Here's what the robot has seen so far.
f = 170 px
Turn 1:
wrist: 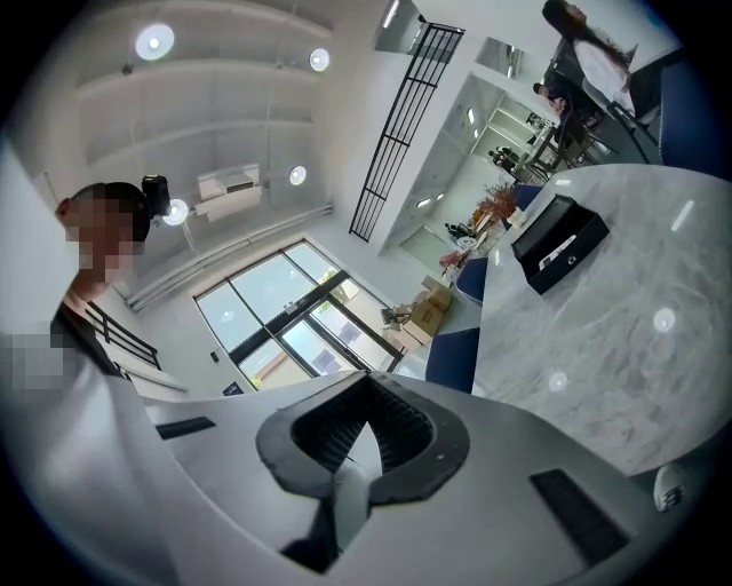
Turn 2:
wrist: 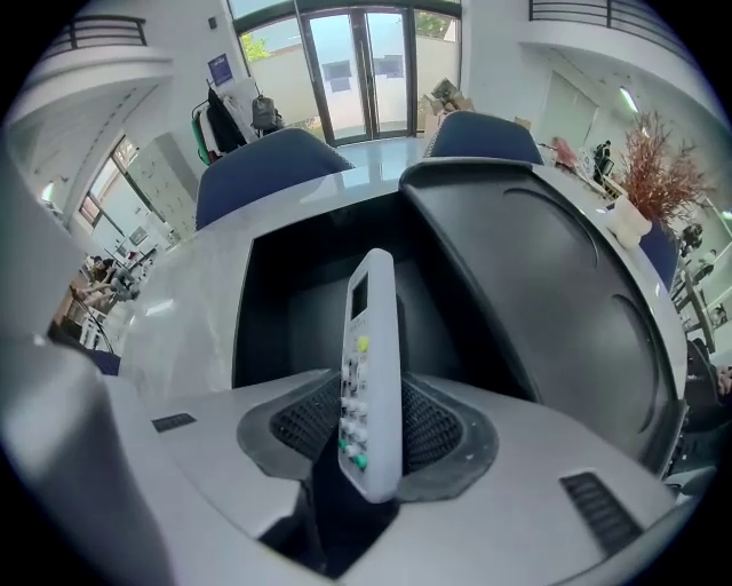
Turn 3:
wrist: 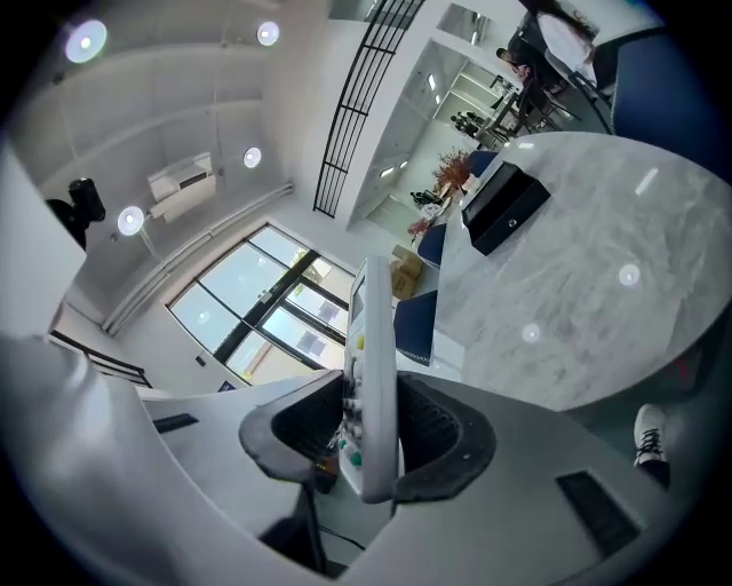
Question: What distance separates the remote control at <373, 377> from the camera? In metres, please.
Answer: 0.08 m

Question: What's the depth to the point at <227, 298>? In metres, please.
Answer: 3.18 m

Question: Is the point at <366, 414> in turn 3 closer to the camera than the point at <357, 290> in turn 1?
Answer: yes

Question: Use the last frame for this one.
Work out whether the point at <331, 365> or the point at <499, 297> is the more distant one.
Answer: the point at <331, 365>

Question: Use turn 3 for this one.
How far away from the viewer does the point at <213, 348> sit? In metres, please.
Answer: 2.63 m

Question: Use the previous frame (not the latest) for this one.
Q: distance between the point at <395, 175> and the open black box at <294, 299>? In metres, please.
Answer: 0.26 m

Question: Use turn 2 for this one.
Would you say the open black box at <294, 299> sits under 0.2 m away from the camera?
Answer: yes

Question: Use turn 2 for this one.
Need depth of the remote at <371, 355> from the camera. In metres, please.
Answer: 0.09 m

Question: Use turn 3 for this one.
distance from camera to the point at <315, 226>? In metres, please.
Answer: 4.69 m

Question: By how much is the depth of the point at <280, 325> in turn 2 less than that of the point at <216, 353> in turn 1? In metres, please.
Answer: 2.37 m

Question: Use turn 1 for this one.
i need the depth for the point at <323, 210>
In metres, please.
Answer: 5.12 m

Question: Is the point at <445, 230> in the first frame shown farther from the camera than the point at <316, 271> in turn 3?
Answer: yes

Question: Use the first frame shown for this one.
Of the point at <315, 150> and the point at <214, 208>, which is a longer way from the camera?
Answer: the point at <315, 150>

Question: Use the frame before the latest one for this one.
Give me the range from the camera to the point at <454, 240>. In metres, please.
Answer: 0.08 m

